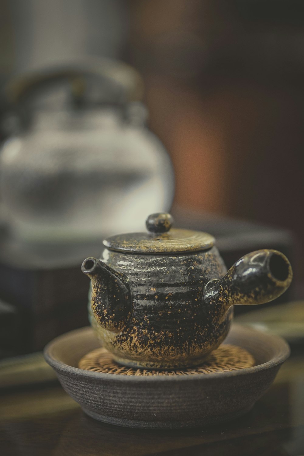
The overall length of the teapot lid at (160, 238) works out to 6.5 cm.
Tip to tip, the woven rattan coaster at (209, 365) measures about 10.8 cm.
For the black ceramic teapot at (174, 293), the width is 11.6 cm.
Physically, the teapot lid knob at (159, 222) is about 1.7 cm in length.
